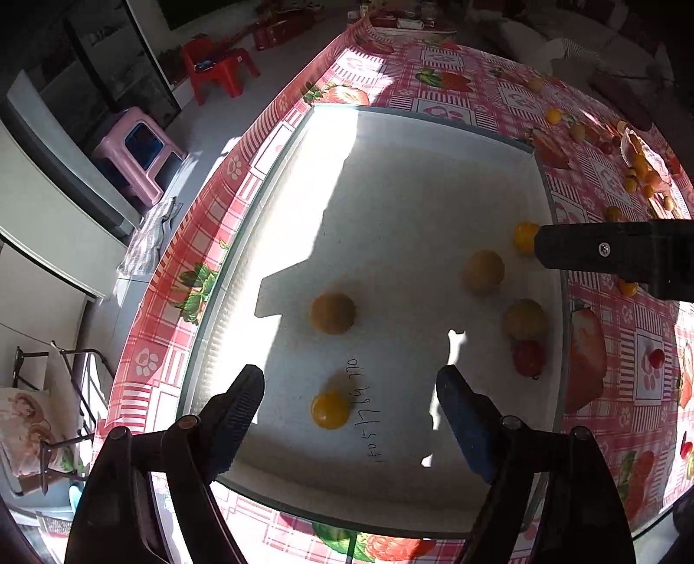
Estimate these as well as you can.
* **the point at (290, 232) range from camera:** 18.6 cm
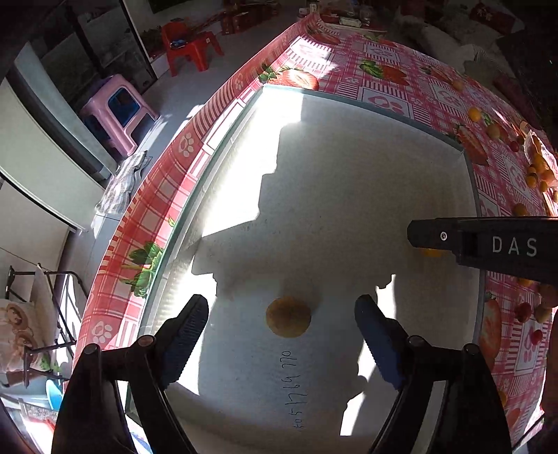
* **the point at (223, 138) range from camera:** 14.2 cm
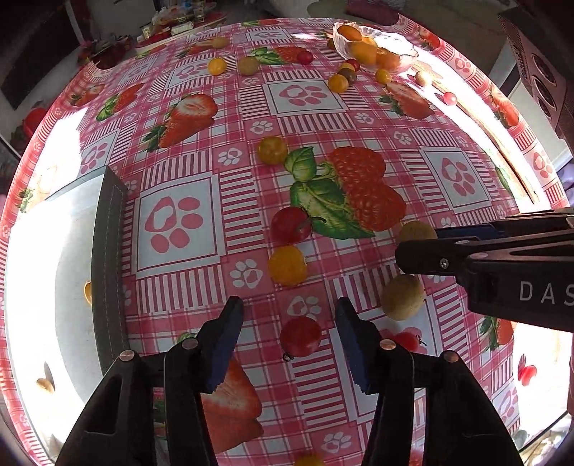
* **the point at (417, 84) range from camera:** 21.7 cm
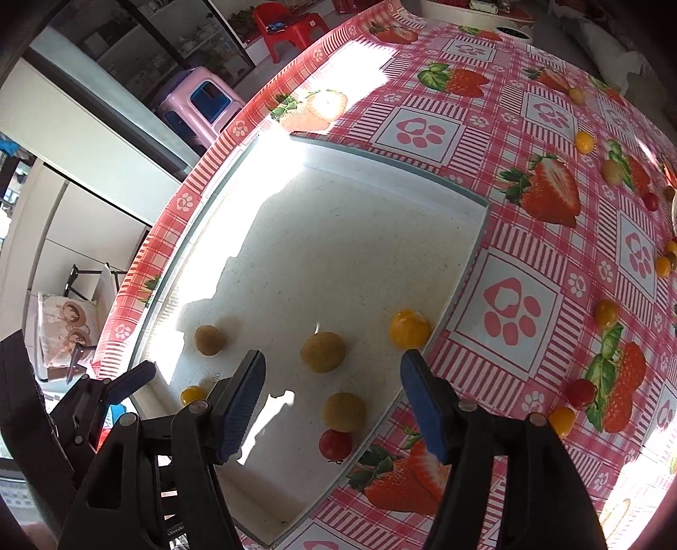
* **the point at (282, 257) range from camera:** 20.2 cm
